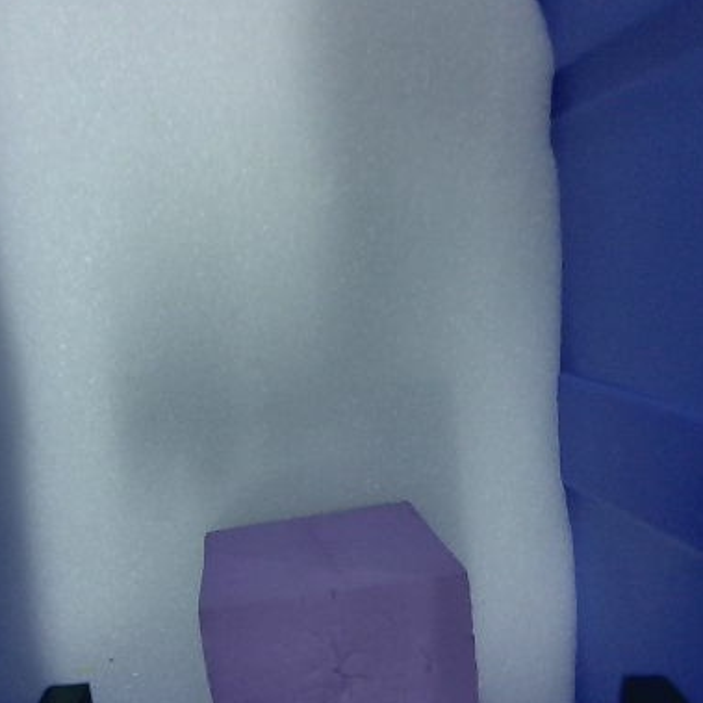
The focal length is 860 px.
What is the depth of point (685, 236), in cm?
17.9
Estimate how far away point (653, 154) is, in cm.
18.8
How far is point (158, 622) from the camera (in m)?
0.239
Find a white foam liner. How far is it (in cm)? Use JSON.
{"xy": [225, 281], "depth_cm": 23.1}
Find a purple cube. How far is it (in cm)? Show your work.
Pixel: (342, 663)
Opposite edges: (211, 691), (475, 663)
Span in the image = √((475 - 211)² + (691 - 663)²) = 265 px
True span ≈ 5.7 cm
Depth = focal length · true span / span in the image = 860 · 5.7 / 265 = 18.5 cm
